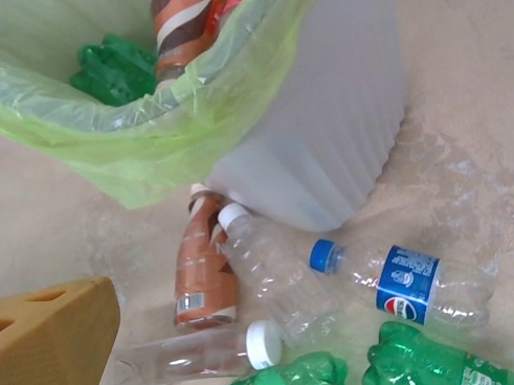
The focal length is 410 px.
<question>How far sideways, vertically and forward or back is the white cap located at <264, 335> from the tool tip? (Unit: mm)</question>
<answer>Left 51 mm, down 237 mm, forward 180 mm.</answer>
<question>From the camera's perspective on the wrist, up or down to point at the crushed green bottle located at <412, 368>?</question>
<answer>Down.</answer>
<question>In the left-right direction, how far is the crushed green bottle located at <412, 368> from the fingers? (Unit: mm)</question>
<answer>Right 69 mm.</answer>
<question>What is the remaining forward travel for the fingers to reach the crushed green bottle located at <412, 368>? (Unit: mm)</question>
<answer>Approx. 136 mm.</answer>
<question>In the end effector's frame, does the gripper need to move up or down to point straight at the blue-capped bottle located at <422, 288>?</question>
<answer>Down.</answer>
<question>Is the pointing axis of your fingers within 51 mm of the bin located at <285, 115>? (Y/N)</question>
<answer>Y.</answer>
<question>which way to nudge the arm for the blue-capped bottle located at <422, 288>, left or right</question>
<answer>Right.</answer>
